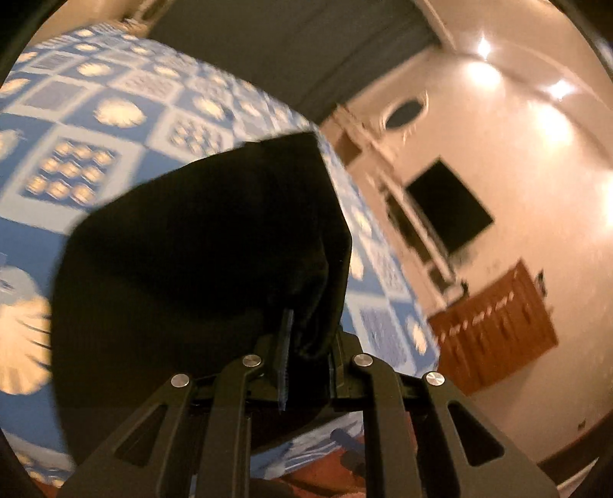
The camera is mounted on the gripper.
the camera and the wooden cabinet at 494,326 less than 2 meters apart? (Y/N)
Y.

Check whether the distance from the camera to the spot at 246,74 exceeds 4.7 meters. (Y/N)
N.

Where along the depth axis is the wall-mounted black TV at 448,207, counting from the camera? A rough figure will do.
1.6 meters.

